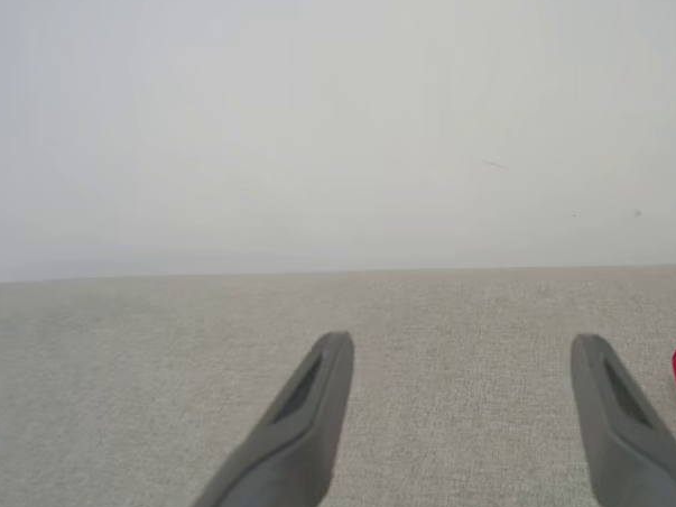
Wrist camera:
**closer to camera: the surface at x=500, y=219 or the surface at x=121, y=454?**
The surface at x=121, y=454

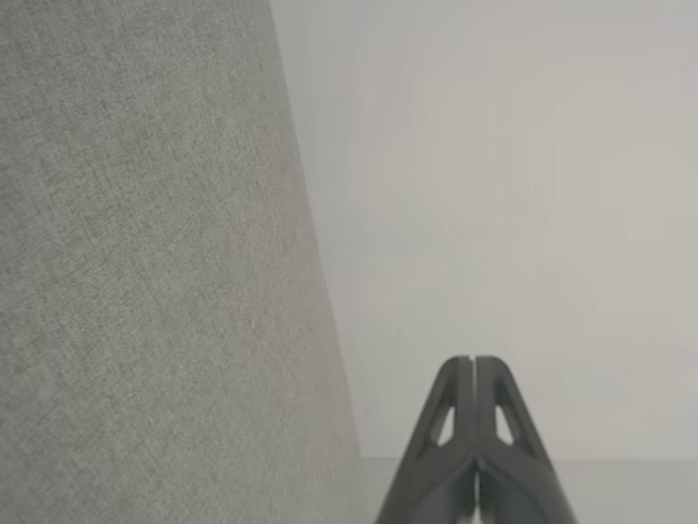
**closer to camera: the surface at x=662, y=235 or the surface at x=473, y=290?**
The surface at x=662, y=235

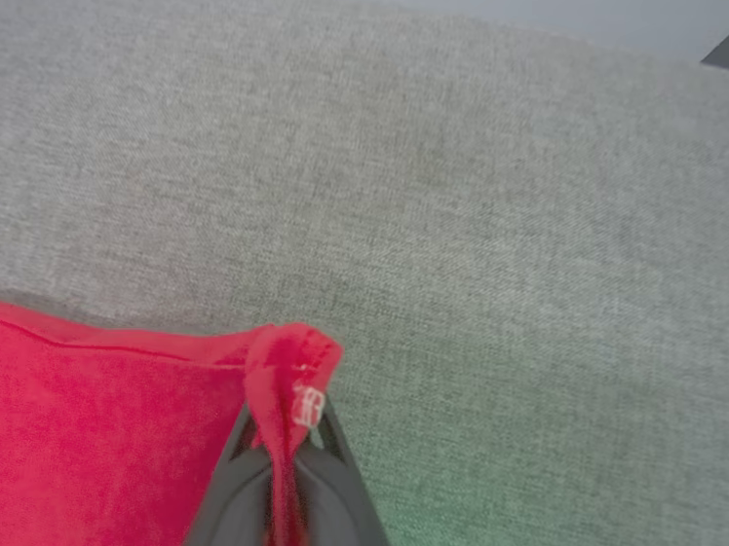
**closer to camera: the surface at x=66, y=270 or the surface at x=167, y=490?**
The surface at x=167, y=490

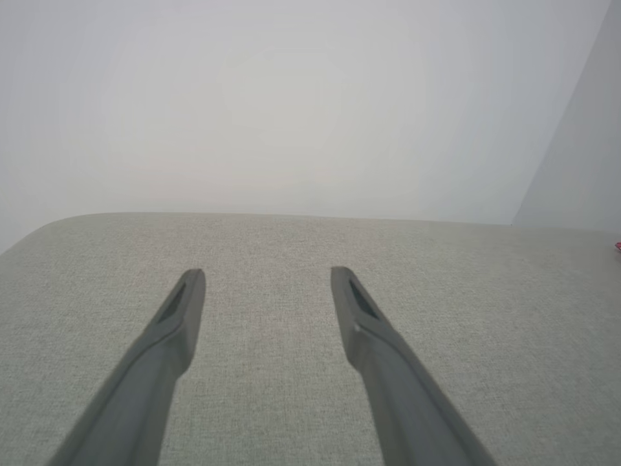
**closer to camera: the surface at x=441, y=103 or the surface at x=215, y=31?**
The surface at x=215, y=31

